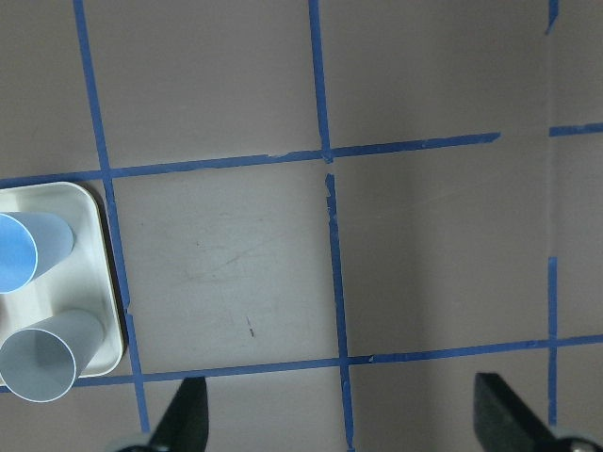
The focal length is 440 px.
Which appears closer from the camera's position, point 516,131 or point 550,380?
point 516,131

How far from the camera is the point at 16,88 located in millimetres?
459

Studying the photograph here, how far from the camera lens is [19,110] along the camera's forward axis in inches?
18.24

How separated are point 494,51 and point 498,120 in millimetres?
70

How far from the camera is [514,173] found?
0.47m

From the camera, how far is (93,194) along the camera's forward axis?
478 millimetres

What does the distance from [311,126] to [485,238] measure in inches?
9.00

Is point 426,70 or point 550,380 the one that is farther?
point 550,380

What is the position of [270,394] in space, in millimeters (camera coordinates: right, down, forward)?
(-39, 196, 515)

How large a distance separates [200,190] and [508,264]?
35.2 centimetres

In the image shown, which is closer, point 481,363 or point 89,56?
point 89,56

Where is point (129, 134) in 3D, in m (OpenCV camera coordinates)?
(-0.187, -0.100, 0.467)

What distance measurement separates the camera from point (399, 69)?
1.496 feet

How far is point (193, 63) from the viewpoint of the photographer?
456 mm

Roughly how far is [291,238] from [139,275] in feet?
0.58

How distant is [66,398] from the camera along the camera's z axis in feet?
1.69

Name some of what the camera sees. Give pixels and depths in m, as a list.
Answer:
- grey cup (42, 358): 0.469 m

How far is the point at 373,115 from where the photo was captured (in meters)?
0.46
